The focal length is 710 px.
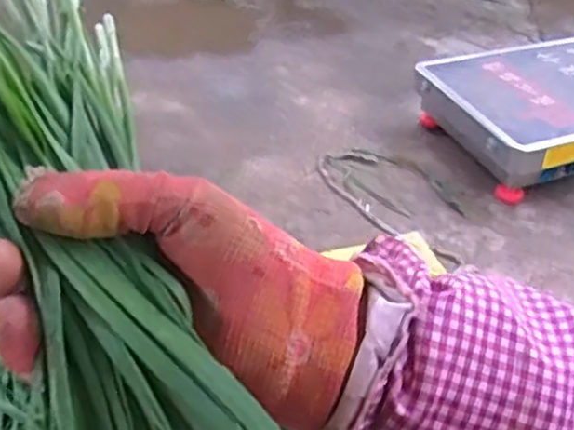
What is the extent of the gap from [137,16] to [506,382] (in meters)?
1.62

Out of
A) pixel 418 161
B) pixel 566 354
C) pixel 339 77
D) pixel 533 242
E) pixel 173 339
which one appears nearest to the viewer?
pixel 173 339

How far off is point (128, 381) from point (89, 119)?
4.55 inches

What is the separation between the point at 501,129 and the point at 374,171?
0.700 ft

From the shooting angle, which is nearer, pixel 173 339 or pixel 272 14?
pixel 173 339

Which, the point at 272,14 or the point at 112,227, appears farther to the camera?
the point at 272,14

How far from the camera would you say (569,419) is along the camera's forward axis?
0.914 ft

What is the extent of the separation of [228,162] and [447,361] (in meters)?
0.95

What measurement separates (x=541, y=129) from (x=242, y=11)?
0.82 m

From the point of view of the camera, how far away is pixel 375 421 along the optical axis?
265 mm

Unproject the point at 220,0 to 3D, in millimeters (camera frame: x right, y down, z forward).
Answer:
(-157, -503, 1663)

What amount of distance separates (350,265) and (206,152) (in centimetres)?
94.2

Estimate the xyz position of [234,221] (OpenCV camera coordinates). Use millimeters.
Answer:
(-19, 2, 262)

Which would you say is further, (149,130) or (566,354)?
(149,130)

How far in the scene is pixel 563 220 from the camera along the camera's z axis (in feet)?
3.50

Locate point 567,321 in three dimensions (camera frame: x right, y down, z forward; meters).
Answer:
(0.118, 0.045, 0.297)

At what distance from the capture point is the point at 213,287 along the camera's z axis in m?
0.26

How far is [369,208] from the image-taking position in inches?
42.86

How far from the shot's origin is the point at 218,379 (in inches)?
8.98

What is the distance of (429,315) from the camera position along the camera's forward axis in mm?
269

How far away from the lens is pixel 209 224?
258 millimetres

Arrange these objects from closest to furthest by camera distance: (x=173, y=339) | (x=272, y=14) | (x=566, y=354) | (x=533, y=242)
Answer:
(x=173, y=339)
(x=566, y=354)
(x=533, y=242)
(x=272, y=14)

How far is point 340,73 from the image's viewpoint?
1415mm
